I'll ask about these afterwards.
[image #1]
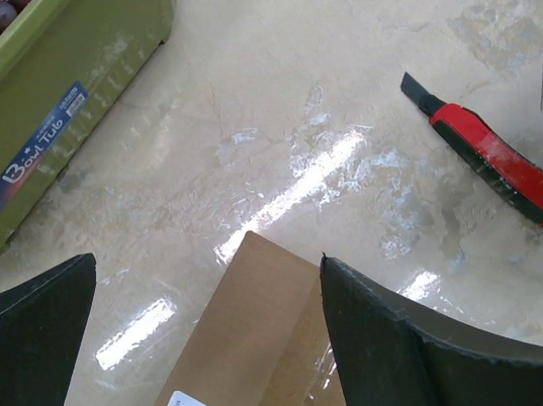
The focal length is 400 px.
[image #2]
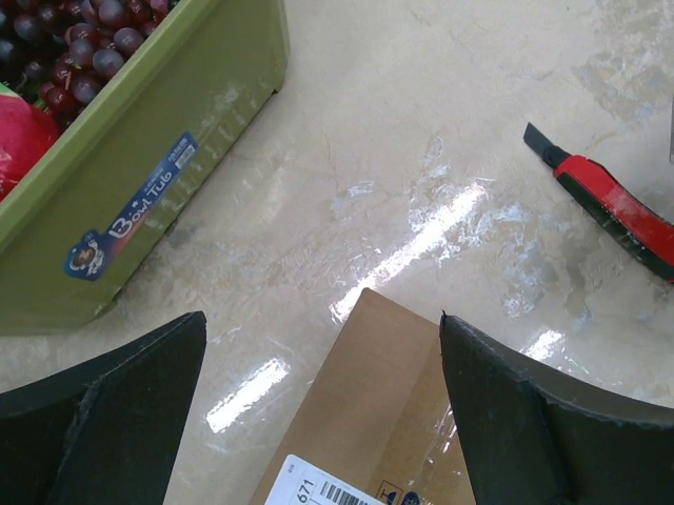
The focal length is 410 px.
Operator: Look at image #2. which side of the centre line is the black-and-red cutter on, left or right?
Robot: Right
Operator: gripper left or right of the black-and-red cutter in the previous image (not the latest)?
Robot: Left
